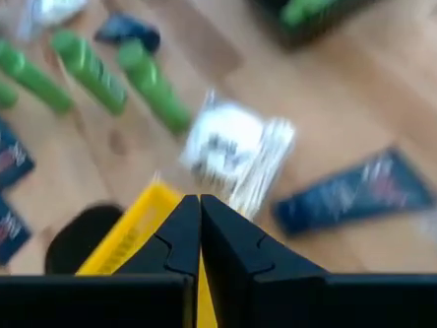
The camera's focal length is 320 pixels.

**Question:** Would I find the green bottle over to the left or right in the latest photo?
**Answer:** left

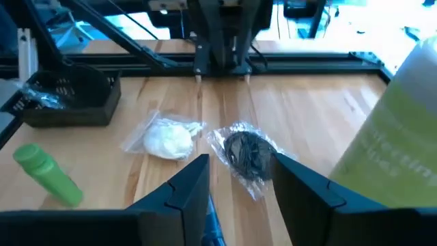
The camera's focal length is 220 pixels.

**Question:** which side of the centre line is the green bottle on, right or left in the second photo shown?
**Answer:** left

